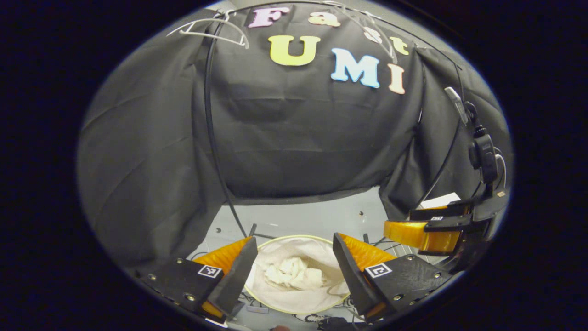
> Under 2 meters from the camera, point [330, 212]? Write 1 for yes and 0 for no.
1
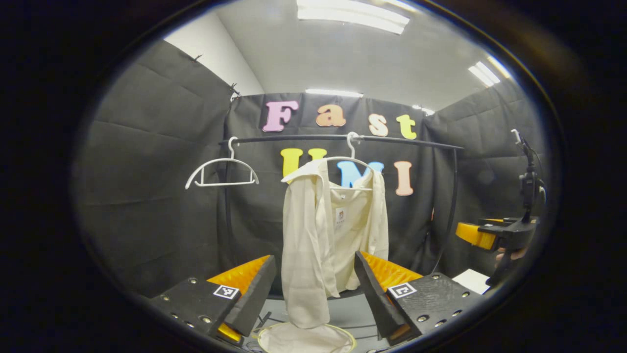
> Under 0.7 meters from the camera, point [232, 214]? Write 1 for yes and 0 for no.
0
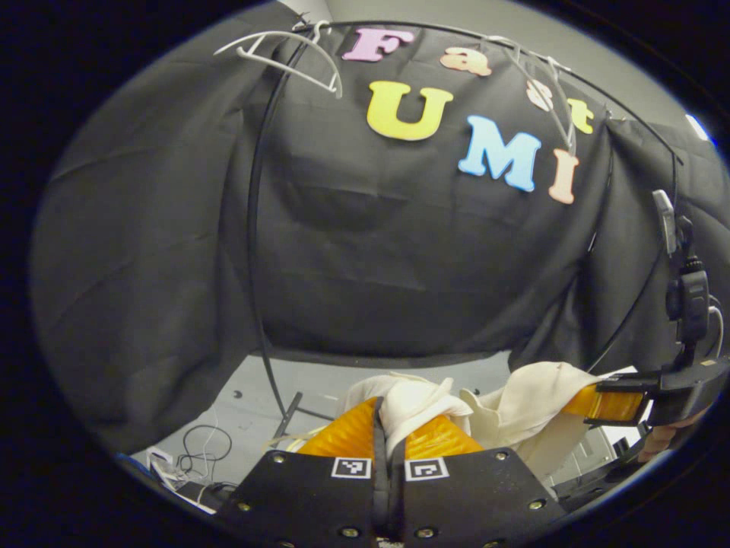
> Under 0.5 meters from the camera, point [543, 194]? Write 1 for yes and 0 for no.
0
